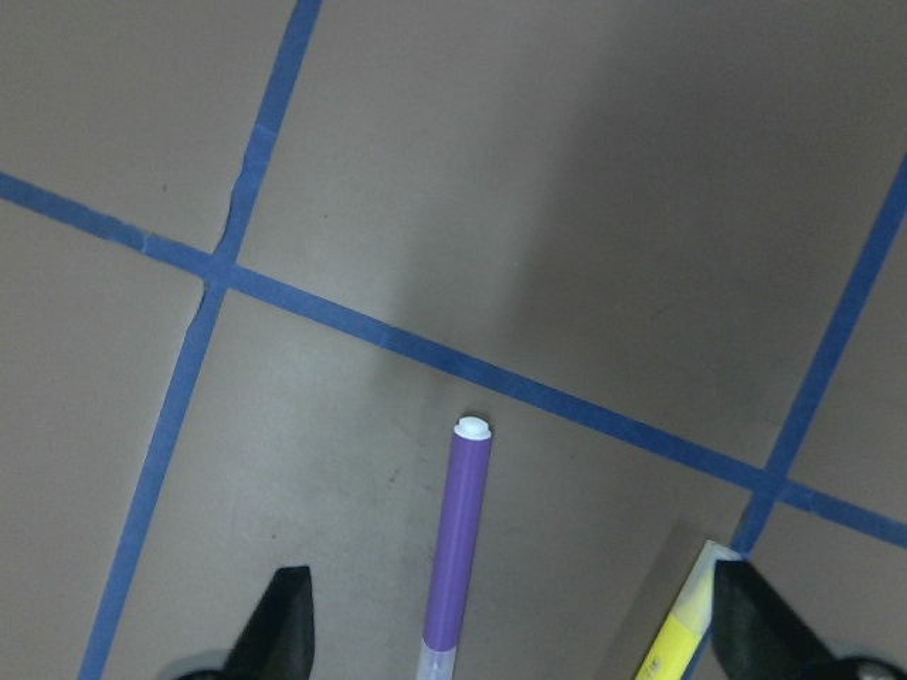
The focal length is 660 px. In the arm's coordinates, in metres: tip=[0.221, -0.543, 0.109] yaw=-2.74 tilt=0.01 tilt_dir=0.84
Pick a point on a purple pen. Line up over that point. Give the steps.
Purple pen: at (471, 445)
Going straight down, the gripper lands at: (492, 454)
Error right in the picture ~ -0.008 m
Error up in the picture ~ 0.006 m
Picture right, in the arm's axes = (cos(yaw), sin(yaw)) = (cos(-2.74), sin(-2.74)) = (-0.920, -0.391)
Picture up, in the arm's axes = (-sin(yaw), cos(yaw)) = (0.391, -0.920)
Move = error right * picture right + error up * picture up = -0.008 * (-0.920, -0.391) + 0.006 * (0.391, -0.920) = (0.010, -0.002) m
Target = tip + move = (0.221, -0.543) + (0.010, -0.002) = (0.231, -0.545) m
Distance to move = sqrt(0.010**2 + (-0.002)**2) = 0.010 m
Already lined up (within 0.02 m)? 0.010 < 0.02, so yes
